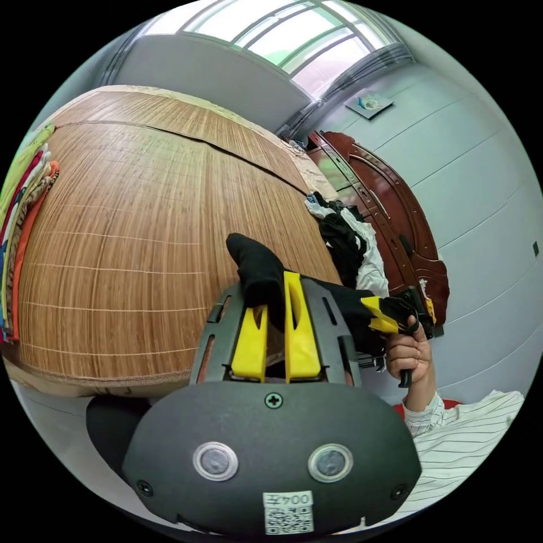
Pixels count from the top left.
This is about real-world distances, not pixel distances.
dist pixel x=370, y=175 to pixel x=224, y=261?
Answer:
179.2 cm
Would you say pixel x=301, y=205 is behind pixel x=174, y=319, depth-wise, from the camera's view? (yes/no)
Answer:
yes
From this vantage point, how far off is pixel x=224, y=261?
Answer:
40.1 cm
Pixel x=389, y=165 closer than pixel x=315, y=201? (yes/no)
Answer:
no
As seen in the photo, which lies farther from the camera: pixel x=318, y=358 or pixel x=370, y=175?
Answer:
pixel x=370, y=175
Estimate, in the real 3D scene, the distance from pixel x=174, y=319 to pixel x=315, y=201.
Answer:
104.7 cm
